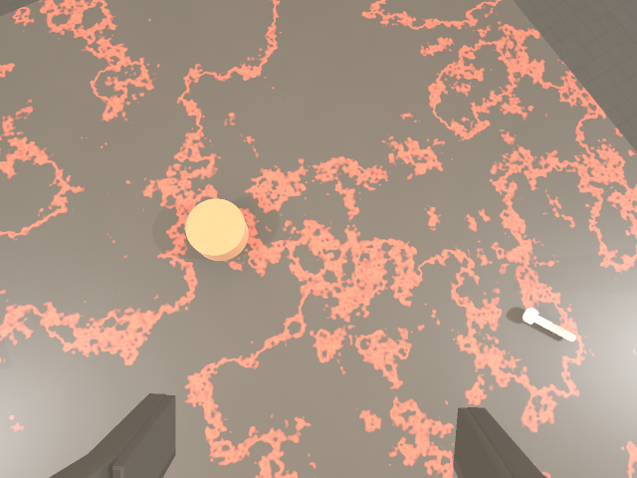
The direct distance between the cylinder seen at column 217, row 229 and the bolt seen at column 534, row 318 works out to 0.23 meters.
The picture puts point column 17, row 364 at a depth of 0.27 meters.
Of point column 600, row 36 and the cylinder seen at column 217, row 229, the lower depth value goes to the cylinder seen at column 217, row 229.
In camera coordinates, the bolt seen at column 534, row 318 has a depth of 0.29 meters.
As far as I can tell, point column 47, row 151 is 0.31 meters from the camera.
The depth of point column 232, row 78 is 0.33 meters.
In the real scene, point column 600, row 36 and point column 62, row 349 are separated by 1.68 meters, point to point.
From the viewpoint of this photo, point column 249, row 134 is 0.32 meters away.
